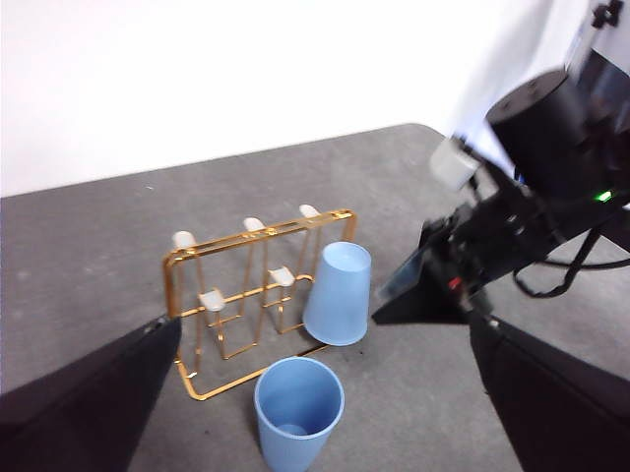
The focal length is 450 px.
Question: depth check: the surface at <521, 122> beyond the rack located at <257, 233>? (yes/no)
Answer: no

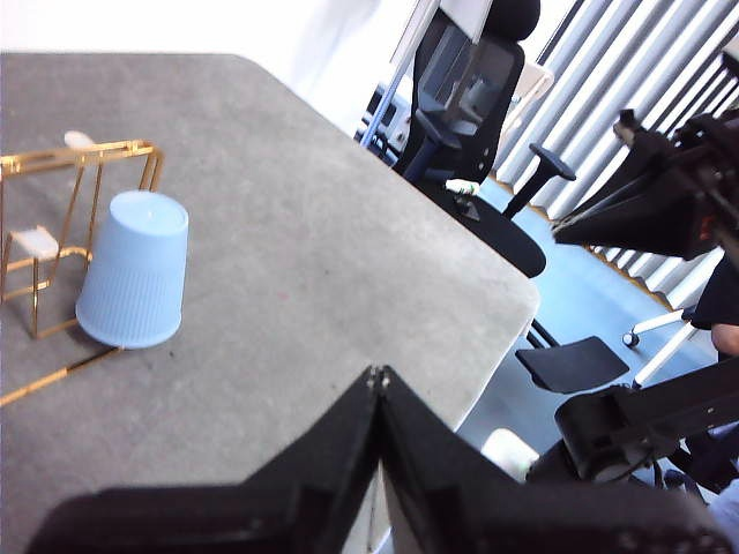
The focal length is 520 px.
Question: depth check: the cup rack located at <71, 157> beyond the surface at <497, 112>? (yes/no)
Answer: no

